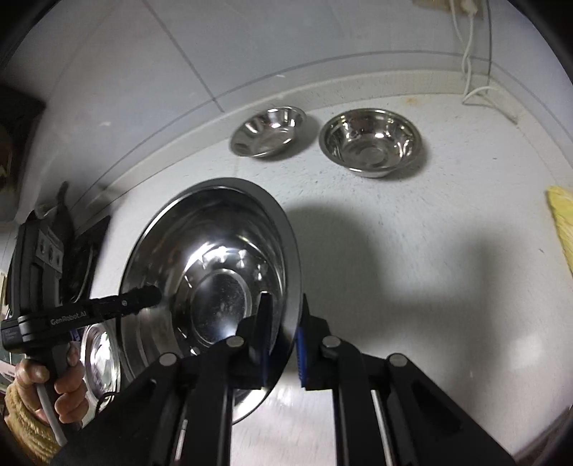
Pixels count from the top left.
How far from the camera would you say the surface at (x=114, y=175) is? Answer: I'd say 18 in.
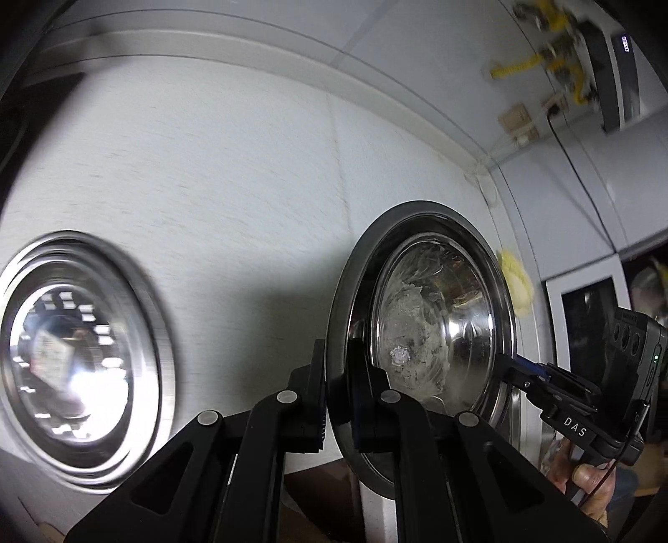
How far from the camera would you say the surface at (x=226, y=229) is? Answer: I'd say 9 in.
